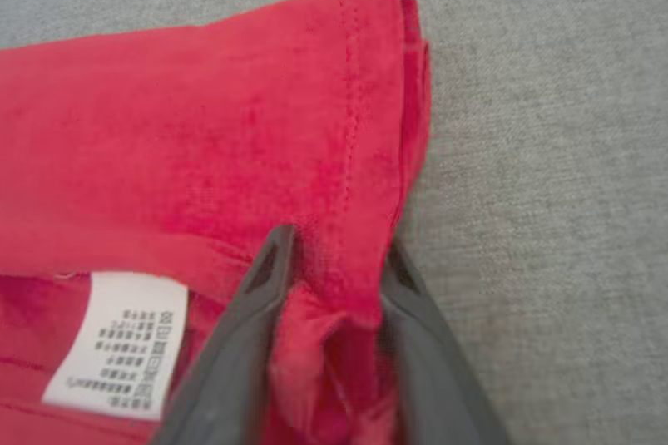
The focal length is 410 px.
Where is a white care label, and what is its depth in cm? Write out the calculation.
Location: (116, 344)
Edge pixels: (99, 412), (139, 274)
Size in the image = sqrt((139 - 99)**2 + (412 - 274)**2) = 144 px
Real size ~ 3.3 cm
Depth = focal length * real size / size in the image = 410 * 3.3 / 144 = 9.4 cm
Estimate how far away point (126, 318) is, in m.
0.100
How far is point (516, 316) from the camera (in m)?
0.086
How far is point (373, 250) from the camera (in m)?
0.091
